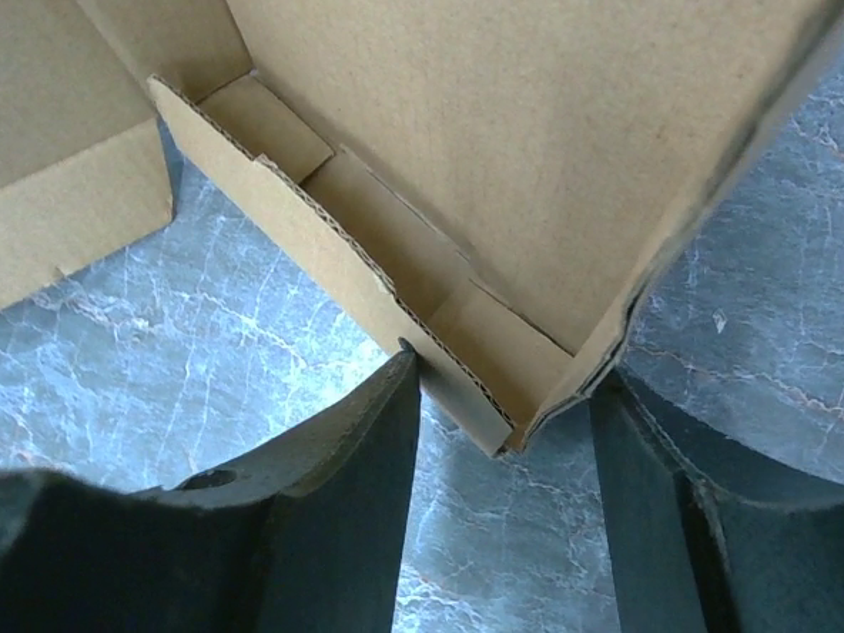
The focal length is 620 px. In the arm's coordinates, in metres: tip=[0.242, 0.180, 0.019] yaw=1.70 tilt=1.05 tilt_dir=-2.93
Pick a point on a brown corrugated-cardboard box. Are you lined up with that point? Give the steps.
Brown corrugated-cardboard box: at (485, 133)
Spot straight below the gripper: (506, 362)
Error right in the image ≈ 0.005 m (measured in the arm's xy plane; from this camera angle, the point appears left of the landing spot)
Error up in the image ≈ 0.038 m
Image right, in the arm's axes = (cos(yaw), sin(yaw)) = (cos(1.70), sin(1.70)) = (-0.129, 0.992)
Image up, in the arm's axes = (-sin(yaw), cos(yaw)) = (-0.992, -0.129)
Move = error right · image right + error up · image up = 0.005 · (-0.129, 0.992) + 0.038 · (-0.992, -0.129) = (-0.038, 0.000) m
Target = tip + move = (0.242, 0.180) + (-0.038, 0.000) = (0.204, 0.180) m
Distance to move = √((-0.038)² + 0.000²) = 0.038 m
Lined up (within 0.02 m)? 0.038 ≥ 0.02, so no
